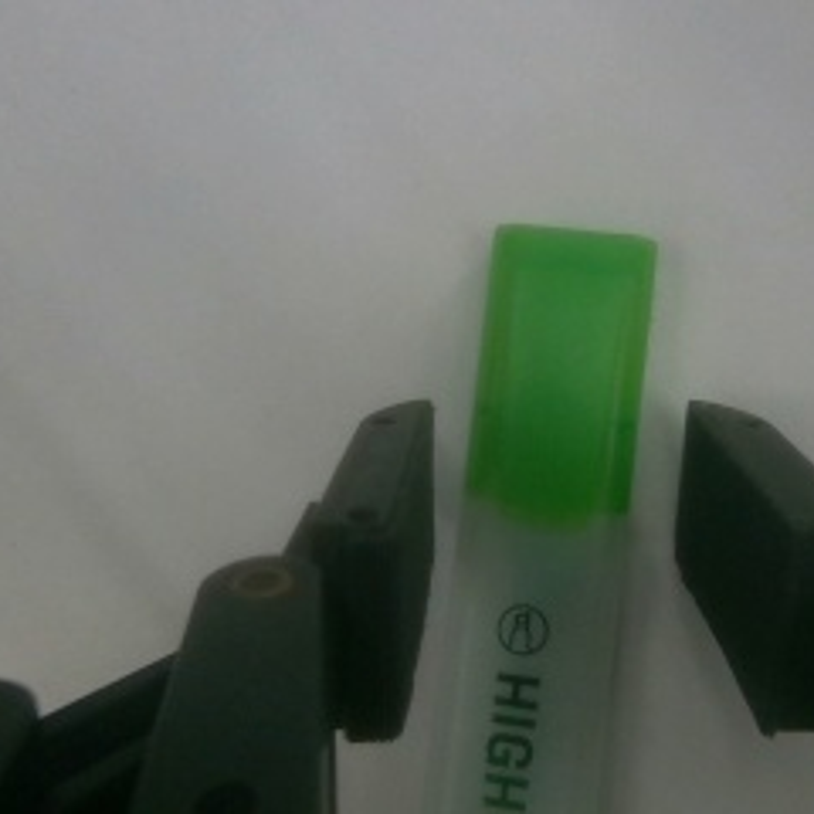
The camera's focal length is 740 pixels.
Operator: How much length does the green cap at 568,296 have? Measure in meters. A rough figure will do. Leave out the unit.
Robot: 0.04
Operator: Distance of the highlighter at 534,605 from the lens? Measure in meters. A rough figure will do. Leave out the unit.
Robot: 0.10
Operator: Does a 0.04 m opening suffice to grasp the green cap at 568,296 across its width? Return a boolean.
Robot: true
